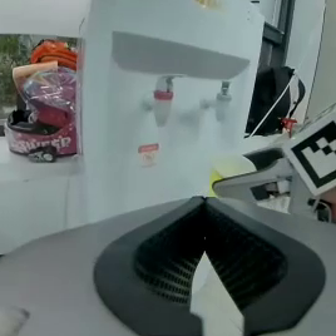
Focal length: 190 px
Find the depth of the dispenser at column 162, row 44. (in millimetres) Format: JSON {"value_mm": 202}
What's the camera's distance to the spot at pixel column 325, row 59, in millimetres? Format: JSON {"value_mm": 824}
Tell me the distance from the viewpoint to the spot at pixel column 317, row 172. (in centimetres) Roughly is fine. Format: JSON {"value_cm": 15}
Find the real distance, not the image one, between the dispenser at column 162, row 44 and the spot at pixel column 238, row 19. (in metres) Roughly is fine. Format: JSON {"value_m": 0.14}
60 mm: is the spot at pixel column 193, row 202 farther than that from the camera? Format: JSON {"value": true}
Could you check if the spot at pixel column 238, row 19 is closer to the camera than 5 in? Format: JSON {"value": false}
